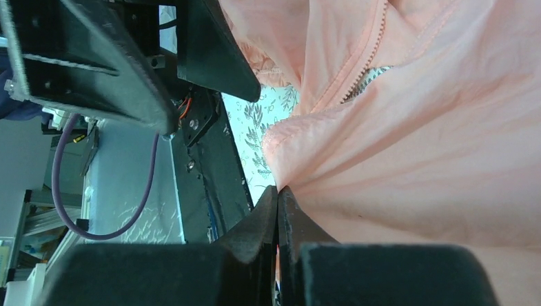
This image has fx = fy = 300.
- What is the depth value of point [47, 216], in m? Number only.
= 2.080
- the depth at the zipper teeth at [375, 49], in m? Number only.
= 0.219
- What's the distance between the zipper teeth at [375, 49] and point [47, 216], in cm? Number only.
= 251.6
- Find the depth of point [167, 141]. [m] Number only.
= 0.466
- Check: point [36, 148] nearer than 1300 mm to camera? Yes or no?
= No
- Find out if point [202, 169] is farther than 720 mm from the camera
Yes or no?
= No
